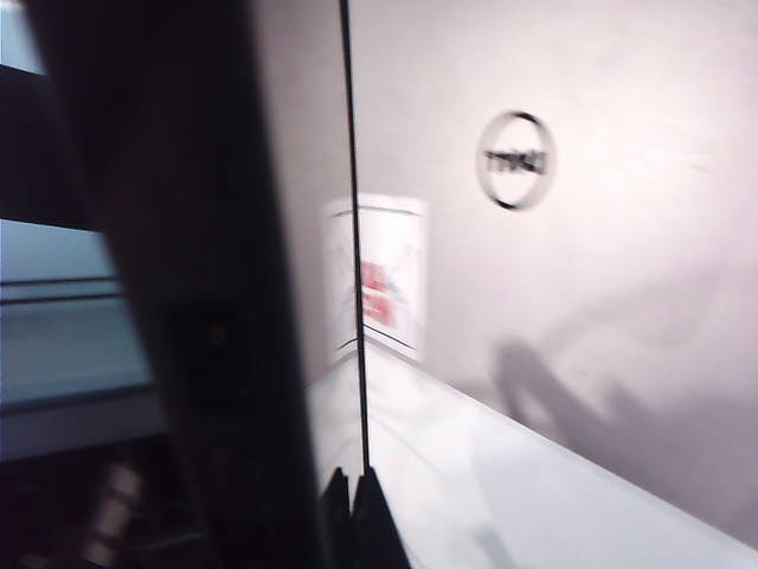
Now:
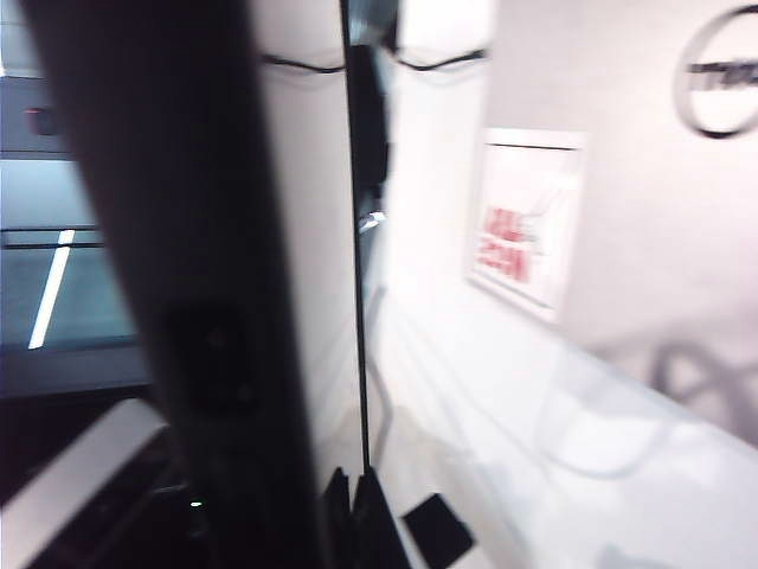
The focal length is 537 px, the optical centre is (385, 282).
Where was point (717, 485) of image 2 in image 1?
[550, 481]
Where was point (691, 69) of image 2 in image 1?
[487, 155]
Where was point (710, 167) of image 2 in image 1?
[507, 231]
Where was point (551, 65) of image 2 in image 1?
[392, 144]
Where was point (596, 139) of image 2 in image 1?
[430, 206]
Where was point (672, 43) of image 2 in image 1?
[473, 134]
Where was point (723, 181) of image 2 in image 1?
[517, 242]
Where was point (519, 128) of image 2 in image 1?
[374, 195]
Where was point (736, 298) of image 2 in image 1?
[536, 330]
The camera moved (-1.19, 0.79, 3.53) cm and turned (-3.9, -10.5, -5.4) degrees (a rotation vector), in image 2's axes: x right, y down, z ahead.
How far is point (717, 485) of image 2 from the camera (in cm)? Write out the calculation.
Match in image 1: (550, 481)
Lens distortion: small
With the camera's turn undone = (550, 481) rotated by (3.9, 10.5, 5.4) degrees = (640, 473)
Disparity in x = 640 − 717 = -77 px
Pixels from centre = 640 − 385 = 255 px
Depth = (focal length × move right − pixels from centre × move ahead) / disparity = (537 × (-1.19) − 255 × 3.53) / (-77) = (-639.03 − 900.15) / (-77) = -1539.18 / (-77) = 20.0 cm
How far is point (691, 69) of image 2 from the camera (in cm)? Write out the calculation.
Match in image 1: (487, 155)
Lens distortion: small
With the camera's turn undone = (487, 155) rotated by (3.9, 10.5, 5.4) degrees = (611, 123)
Disparity in x = 611 − 691 = -80 px
Pixels from centre = 611 − 385 = 226 px
Depth = (focal length × move right − pixels from centre × move ahead) / disparity = (537 × (-1.19) − 226 × 3.53) / (-80) = (-639.03 − 797.78) / (-80) = -1436.81 / (-80) = 18.0 cm
